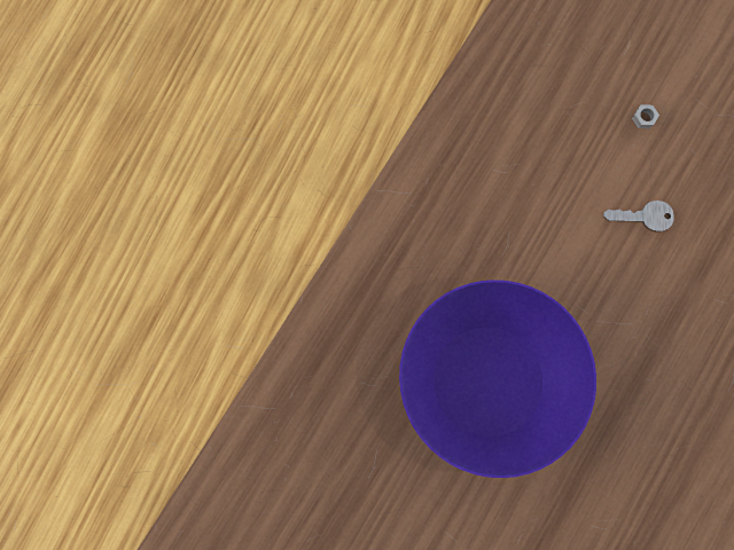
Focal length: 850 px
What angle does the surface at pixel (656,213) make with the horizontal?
0 degrees
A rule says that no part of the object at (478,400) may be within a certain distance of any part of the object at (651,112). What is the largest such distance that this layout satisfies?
136 millimeters
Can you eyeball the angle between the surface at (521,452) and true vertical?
33 degrees
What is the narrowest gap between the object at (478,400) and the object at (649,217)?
78 millimeters
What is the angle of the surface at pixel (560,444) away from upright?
20 degrees
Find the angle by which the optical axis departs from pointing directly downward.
11 degrees
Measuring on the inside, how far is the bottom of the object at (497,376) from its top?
36 millimeters
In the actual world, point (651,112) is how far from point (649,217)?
66 millimeters
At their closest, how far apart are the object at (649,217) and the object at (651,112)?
47 millimeters
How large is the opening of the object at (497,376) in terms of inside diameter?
104 millimeters
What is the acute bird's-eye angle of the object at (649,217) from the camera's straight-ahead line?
82 degrees
